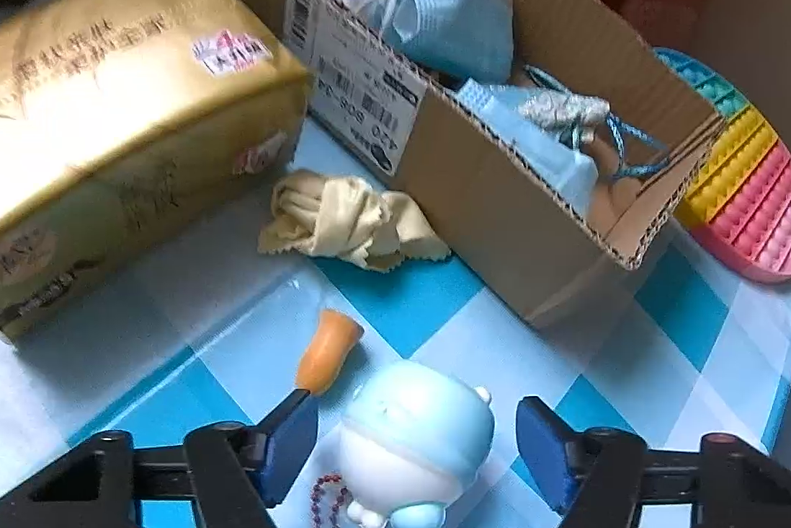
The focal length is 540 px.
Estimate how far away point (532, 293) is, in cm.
20.6
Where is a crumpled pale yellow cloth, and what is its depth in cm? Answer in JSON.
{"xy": [346, 217], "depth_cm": 18.6}
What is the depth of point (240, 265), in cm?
19.5
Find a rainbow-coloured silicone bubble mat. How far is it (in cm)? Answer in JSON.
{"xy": [754, 174], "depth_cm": 33.2}
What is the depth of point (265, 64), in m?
0.16
